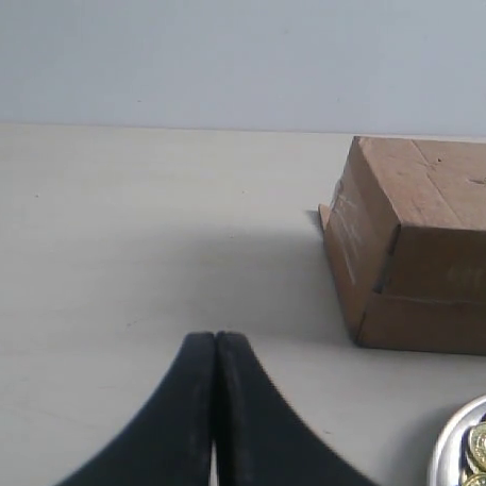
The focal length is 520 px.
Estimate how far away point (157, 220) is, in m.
0.493
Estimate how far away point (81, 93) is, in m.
0.639
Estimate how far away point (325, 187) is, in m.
0.565
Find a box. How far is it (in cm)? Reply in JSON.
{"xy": [451, 266], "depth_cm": 32.7}
